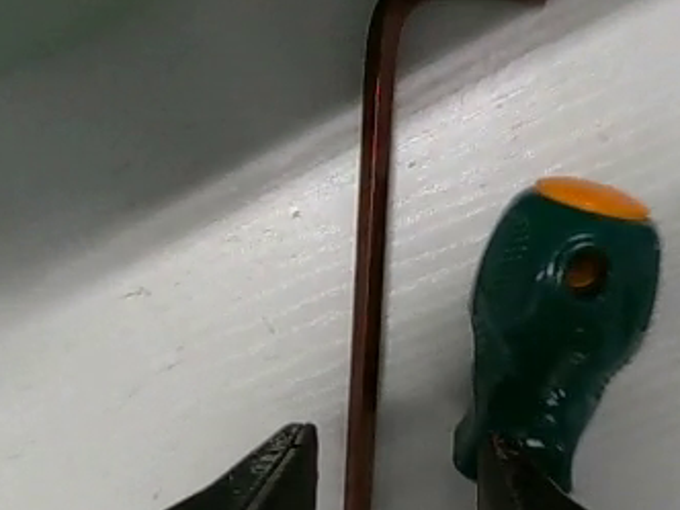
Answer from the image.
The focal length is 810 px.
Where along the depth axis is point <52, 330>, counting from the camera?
181 millimeters

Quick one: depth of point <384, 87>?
166 millimeters

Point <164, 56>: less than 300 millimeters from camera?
yep

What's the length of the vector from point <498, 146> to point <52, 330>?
104 millimeters

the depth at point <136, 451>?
182 millimeters

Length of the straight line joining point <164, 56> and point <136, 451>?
85 millimeters

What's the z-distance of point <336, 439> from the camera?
176 millimeters

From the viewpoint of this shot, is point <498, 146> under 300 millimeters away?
yep

